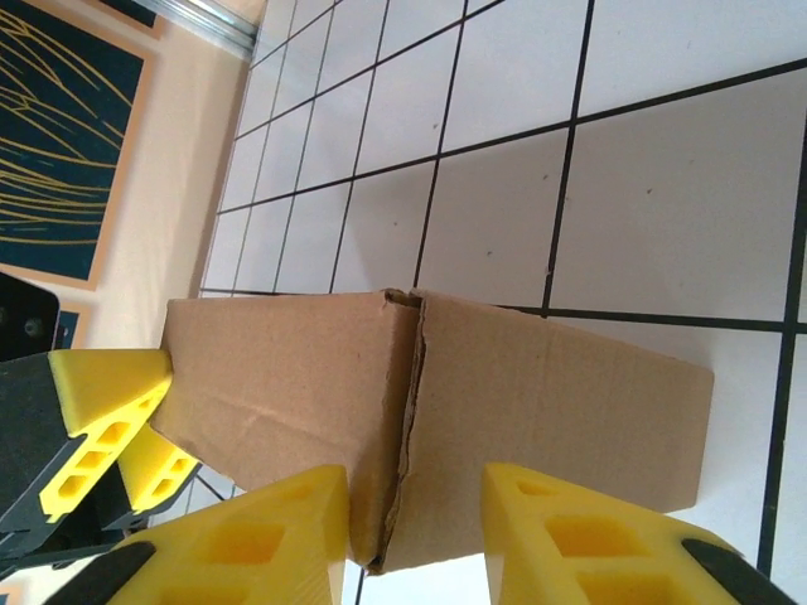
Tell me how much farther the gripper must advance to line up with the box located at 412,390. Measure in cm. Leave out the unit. 0.8
